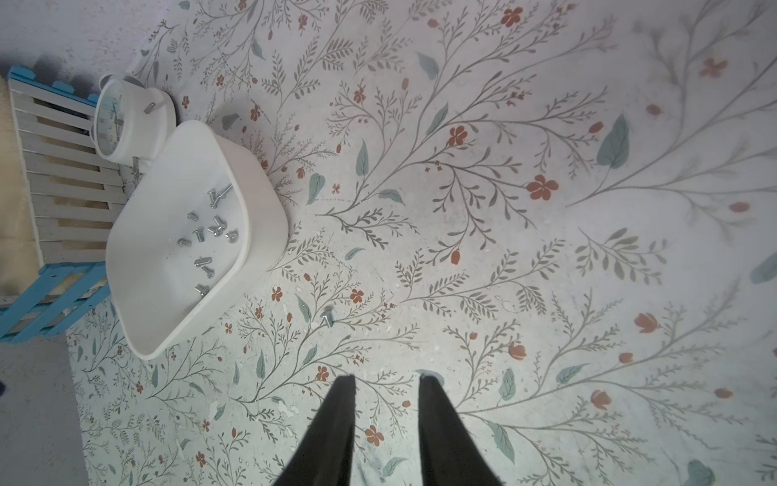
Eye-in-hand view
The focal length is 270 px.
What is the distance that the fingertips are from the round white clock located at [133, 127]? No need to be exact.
~18 inches
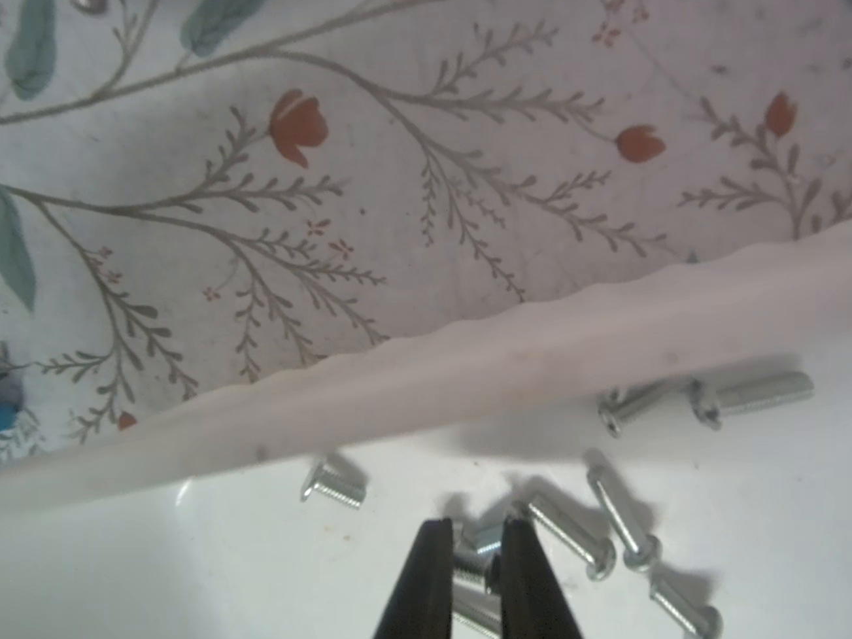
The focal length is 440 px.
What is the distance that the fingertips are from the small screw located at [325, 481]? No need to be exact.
~2 inches
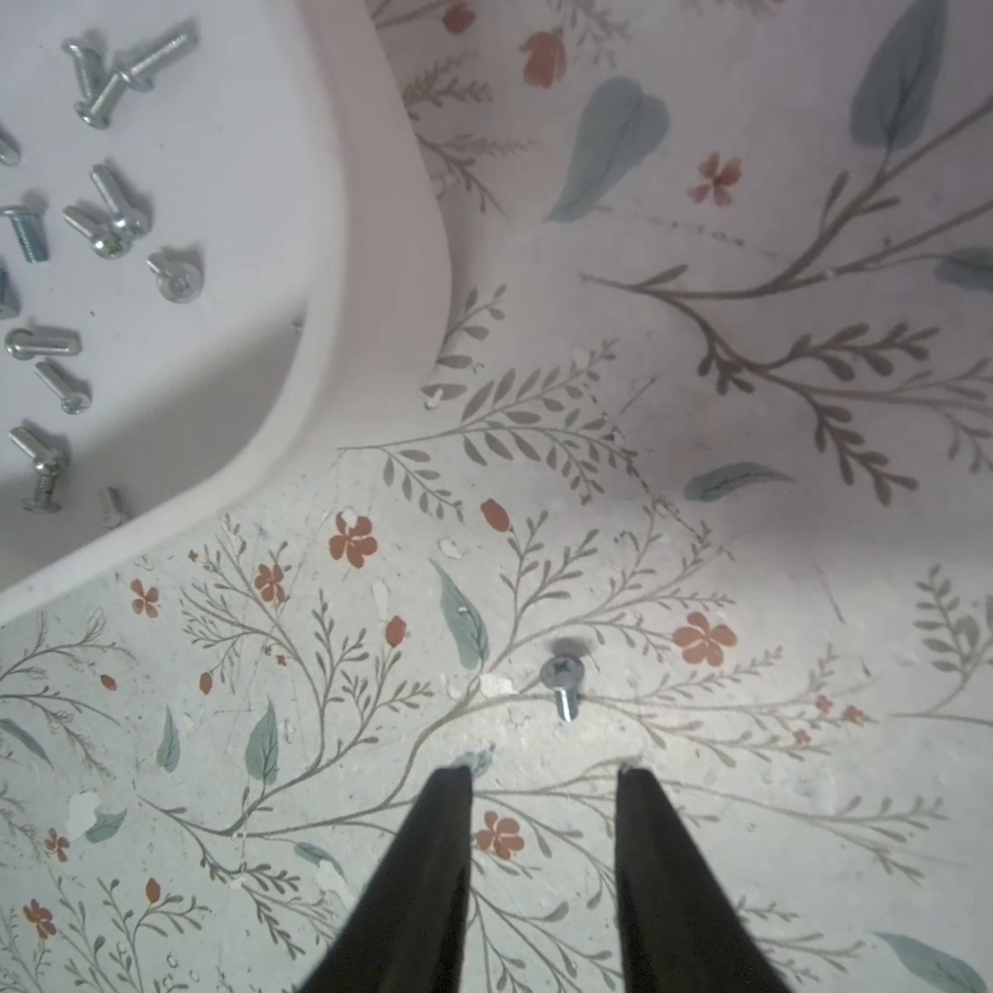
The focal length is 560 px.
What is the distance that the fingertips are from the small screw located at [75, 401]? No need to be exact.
~8 inches
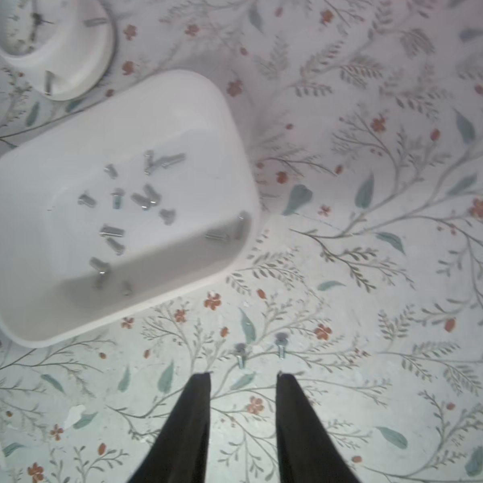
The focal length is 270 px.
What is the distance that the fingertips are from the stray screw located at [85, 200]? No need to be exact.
~11 inches
